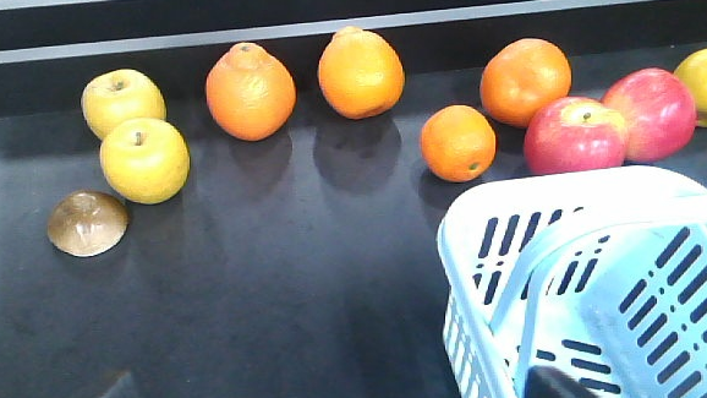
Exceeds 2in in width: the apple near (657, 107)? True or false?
True
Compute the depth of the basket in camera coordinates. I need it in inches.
20.1in
